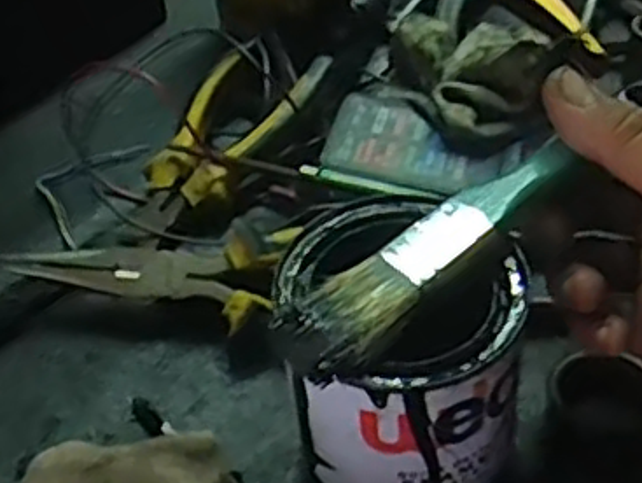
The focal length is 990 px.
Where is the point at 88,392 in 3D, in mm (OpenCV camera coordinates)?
(-99, 65, 431)

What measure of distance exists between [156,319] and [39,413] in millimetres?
64

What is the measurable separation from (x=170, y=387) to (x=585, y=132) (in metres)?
0.21

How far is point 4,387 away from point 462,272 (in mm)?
219

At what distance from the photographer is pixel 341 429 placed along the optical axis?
0.32m

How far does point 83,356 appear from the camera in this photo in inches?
17.44

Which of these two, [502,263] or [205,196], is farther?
[205,196]

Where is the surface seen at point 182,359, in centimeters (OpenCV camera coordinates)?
(-6.0, 5.1, 43.7)

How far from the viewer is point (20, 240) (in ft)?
1.60

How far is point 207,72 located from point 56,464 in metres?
0.23

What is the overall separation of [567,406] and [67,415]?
0.21 m

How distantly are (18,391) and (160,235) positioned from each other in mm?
92

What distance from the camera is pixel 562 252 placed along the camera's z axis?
1.138ft

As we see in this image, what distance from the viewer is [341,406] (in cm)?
31.6

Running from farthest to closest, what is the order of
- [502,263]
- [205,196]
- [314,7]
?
[314,7] → [205,196] → [502,263]

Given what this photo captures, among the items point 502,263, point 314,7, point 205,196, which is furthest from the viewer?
point 314,7

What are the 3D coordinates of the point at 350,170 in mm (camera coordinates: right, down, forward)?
(14, -34, 474)

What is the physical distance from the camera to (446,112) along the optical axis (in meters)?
0.48

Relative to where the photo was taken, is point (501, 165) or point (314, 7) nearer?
point (501, 165)

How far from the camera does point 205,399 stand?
424mm

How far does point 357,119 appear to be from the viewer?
19.83 inches

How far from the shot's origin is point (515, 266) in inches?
12.94
